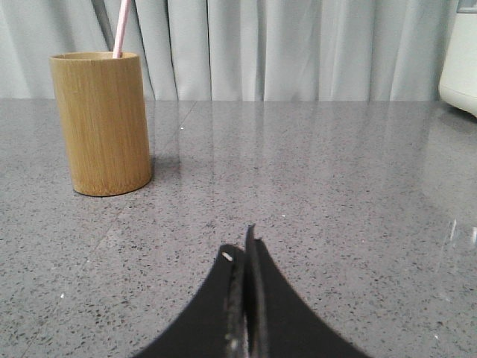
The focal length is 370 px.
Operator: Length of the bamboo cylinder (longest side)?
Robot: 5.9 inches.
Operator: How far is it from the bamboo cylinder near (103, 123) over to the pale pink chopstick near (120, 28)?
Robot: 4.4 inches.
